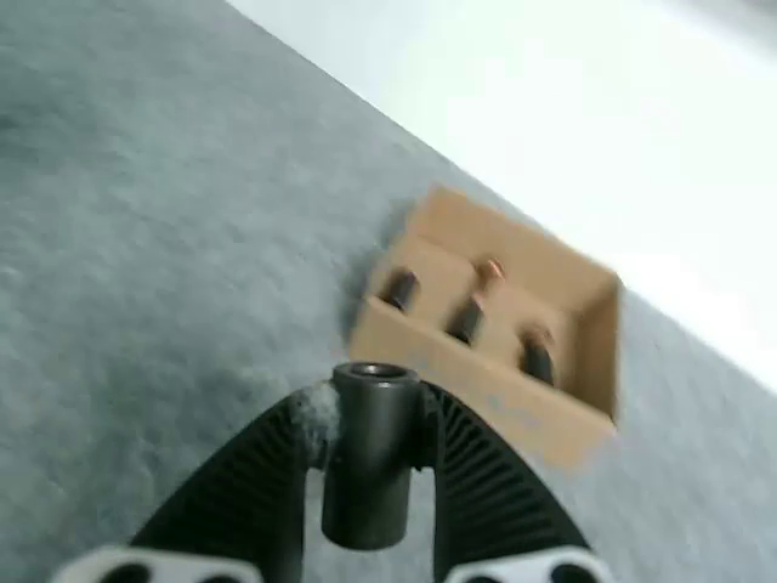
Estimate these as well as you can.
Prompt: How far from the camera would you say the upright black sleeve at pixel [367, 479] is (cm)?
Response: 11

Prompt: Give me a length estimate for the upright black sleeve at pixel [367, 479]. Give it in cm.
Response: 4

